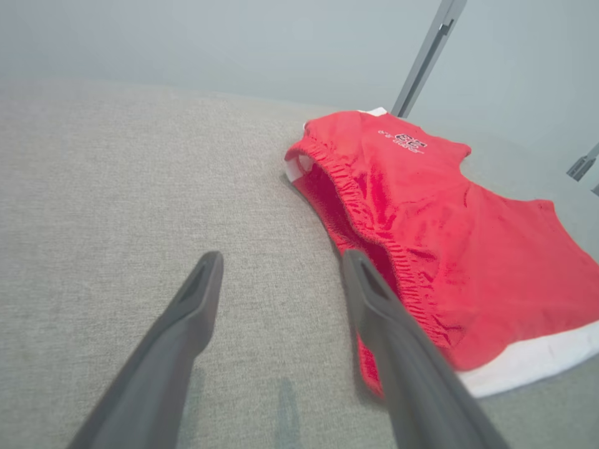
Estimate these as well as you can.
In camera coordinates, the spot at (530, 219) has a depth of 0.319 m.
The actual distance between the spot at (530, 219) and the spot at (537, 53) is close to 0.801 m.
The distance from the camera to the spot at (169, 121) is 0.290 m.
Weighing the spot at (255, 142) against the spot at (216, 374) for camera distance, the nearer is the spot at (216, 374).
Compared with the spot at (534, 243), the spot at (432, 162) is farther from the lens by 0.059 m.
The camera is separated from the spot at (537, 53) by 0.838 m.
